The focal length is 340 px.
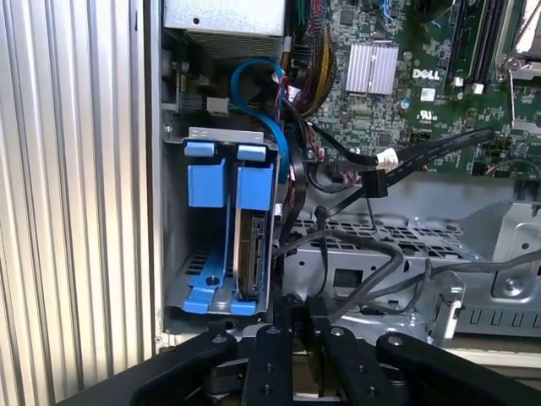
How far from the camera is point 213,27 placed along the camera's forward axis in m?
0.173

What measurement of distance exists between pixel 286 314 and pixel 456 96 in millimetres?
288

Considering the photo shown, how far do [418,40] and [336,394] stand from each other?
31.8 cm

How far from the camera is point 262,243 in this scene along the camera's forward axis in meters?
0.221

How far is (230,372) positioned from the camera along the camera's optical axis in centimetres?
10.3

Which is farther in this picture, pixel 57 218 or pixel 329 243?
pixel 57 218

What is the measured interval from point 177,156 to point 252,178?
0.182 feet

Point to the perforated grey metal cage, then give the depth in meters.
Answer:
(398, 246), 0.297 meters

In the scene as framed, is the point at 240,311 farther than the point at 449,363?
Yes

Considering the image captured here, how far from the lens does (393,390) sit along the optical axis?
7.7 cm

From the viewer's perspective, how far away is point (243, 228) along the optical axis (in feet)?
0.715

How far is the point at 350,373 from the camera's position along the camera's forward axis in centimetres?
8.6

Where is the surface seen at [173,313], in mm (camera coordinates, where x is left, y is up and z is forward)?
(66, -73, 227)

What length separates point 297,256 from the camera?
27.8 centimetres

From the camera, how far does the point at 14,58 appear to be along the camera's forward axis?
0.330 meters

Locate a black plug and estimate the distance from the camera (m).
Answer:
(376, 183), 0.163 m

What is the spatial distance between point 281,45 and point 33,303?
1.347 ft

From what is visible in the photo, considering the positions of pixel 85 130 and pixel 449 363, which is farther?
pixel 85 130

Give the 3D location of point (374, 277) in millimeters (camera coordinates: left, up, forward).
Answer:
(-85, -59, 276)
